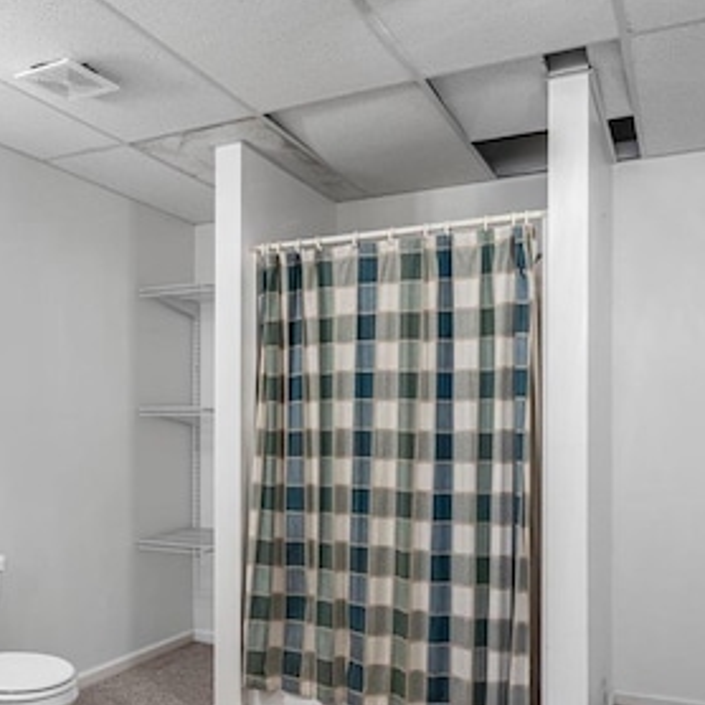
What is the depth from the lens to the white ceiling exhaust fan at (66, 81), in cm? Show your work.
Edges: (15, 80), (115, 80)
True size across the view ~ 30.8 cm
Apparent size = 115 - 15 = 100 px
Focal length ~ 820 px
Distance = focal length * true size / apparent size = 820 * 30.8 / 100 = 252.6 cm
